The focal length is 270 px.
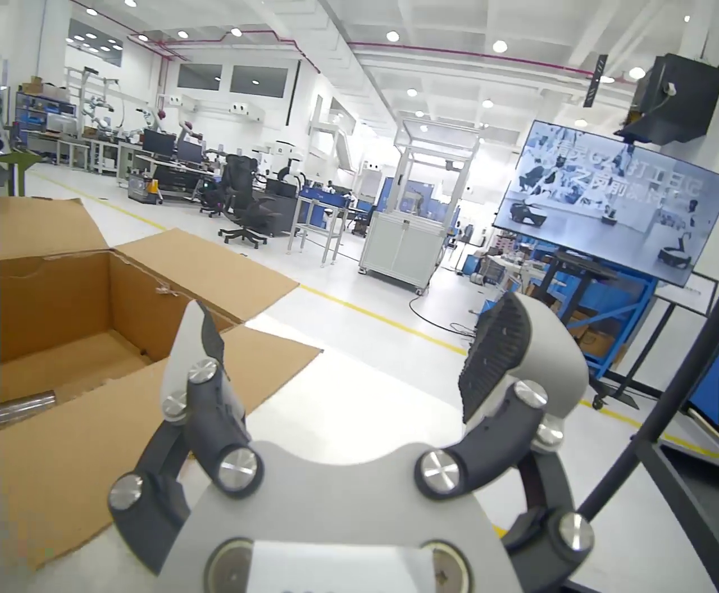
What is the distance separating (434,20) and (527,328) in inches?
205.23

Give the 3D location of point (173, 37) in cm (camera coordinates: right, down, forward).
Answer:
(-384.2, -572.4, 553.3)

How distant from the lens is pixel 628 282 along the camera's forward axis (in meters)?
2.180

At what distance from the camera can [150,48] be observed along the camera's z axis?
18.620ft

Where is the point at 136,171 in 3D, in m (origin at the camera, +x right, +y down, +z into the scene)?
(-3.447, -1.992, 4.305)

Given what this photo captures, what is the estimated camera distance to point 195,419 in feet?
0.243

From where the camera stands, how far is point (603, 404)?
184.4cm

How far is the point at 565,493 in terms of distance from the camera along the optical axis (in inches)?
2.51

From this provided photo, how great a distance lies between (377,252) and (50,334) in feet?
11.244

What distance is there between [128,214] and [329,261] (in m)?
2.729

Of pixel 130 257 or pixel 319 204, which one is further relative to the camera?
pixel 319 204

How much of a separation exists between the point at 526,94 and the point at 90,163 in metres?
8.104

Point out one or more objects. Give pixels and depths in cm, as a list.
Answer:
- large black-framed display screen [610, 203]: 185.0 cm

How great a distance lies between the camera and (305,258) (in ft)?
12.198

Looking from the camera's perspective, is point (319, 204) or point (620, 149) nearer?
point (620, 149)

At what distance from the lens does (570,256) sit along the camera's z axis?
1.976 meters

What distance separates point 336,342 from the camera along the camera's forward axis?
1906 millimetres

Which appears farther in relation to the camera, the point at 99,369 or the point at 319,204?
the point at 319,204
